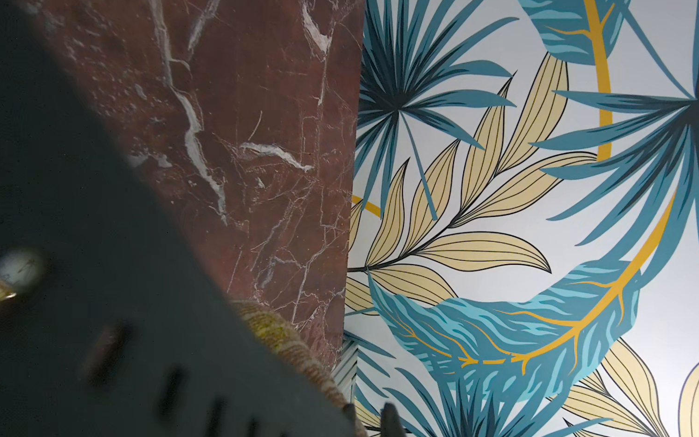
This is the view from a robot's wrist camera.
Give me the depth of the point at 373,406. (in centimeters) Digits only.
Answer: 68.6
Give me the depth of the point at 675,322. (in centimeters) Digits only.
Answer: 41.0
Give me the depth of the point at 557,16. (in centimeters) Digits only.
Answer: 44.6
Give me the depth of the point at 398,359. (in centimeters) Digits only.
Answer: 63.7
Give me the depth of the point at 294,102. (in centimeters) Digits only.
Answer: 38.5
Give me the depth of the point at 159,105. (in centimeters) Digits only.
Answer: 24.8
